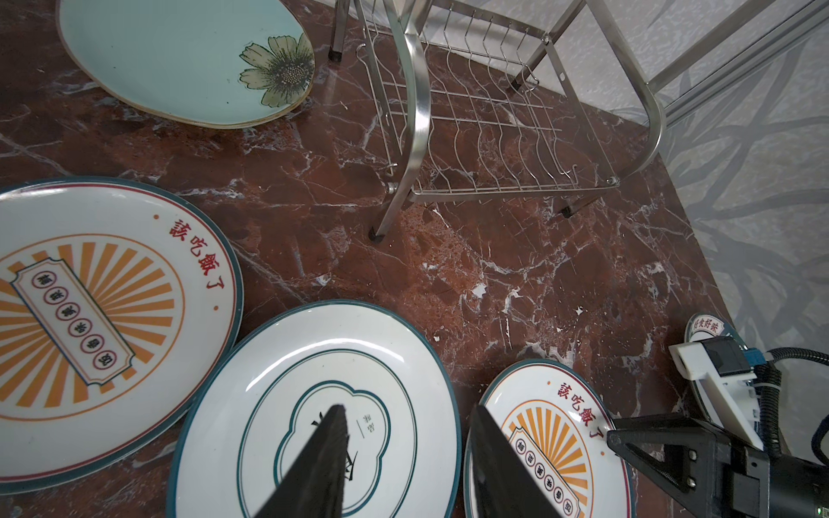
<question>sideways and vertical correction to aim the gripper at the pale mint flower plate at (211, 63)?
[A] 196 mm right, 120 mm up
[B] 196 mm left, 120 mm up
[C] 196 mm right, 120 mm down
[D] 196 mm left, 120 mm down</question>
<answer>B</answer>
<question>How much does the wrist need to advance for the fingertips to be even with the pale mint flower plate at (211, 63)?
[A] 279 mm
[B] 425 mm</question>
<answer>A</answer>
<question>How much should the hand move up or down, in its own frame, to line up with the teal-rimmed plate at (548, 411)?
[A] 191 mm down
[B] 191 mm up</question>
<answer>A</answer>
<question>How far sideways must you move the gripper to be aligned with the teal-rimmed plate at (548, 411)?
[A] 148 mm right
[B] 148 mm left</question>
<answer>A</answer>
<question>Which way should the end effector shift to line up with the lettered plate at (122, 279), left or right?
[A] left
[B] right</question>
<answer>A</answer>
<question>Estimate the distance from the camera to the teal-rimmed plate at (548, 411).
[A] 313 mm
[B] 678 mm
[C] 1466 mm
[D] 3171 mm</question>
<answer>A</answer>
